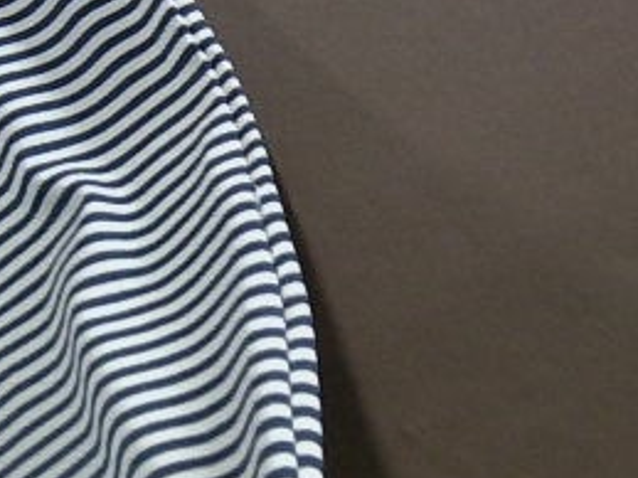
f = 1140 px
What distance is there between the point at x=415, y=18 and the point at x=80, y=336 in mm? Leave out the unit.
116

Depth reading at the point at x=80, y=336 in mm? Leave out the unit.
283

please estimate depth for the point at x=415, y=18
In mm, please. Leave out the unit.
294

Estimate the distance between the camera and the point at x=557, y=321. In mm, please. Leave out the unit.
271

